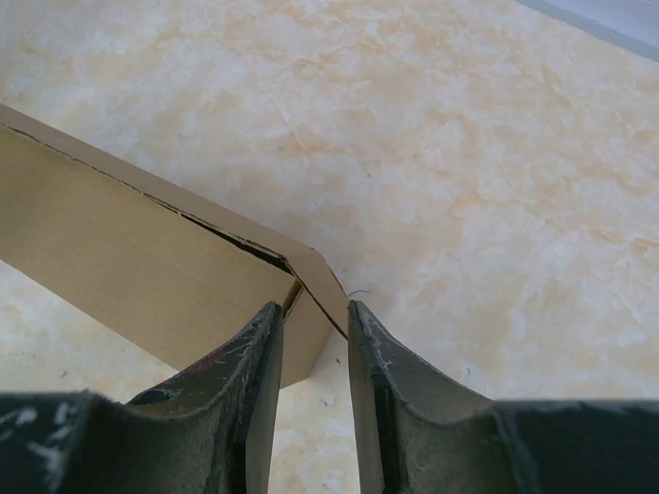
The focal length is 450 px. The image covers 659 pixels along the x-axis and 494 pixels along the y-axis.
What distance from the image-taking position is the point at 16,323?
389 mm

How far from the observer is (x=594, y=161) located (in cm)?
39.7

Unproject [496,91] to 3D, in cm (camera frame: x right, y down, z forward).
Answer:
(15.9, -14.8, 42.4)

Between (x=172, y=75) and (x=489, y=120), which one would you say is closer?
(x=489, y=120)

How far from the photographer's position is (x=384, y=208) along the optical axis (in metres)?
0.397

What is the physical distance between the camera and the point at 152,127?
43.7cm

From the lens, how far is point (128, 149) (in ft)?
1.415

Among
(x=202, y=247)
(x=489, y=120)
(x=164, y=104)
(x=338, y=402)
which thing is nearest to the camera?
(x=202, y=247)

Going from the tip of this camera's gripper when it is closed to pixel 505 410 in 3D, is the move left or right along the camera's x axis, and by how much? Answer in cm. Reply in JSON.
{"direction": "right", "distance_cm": 1.8}

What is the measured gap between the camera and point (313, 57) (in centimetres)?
44.8

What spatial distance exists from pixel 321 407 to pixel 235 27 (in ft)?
1.270

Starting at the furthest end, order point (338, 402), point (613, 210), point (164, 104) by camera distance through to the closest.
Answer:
1. point (164, 104)
2. point (613, 210)
3. point (338, 402)

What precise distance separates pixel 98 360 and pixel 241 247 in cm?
25.7

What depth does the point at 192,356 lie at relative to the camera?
0.189 meters

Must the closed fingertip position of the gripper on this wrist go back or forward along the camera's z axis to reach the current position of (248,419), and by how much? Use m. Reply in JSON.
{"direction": "back", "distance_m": 0.068}

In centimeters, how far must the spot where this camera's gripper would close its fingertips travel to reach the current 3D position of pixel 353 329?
2.3

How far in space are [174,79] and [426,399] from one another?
0.461 meters

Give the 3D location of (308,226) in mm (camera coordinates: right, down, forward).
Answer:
(-19, -18, 397)

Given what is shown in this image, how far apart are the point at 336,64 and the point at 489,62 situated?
150 millimetres

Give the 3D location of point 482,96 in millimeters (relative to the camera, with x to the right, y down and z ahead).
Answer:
(145, -143, 423)

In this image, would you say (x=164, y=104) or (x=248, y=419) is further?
(x=164, y=104)

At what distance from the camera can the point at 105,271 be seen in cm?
20.1

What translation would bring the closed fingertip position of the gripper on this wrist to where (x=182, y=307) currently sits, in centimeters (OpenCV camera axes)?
(-5.9, 0.5, 4.4)

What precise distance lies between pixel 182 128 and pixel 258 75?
9.2cm

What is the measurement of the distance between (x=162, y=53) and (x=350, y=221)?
0.896 ft

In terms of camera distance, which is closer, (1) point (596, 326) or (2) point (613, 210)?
(1) point (596, 326)

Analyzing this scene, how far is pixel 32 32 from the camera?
482 mm
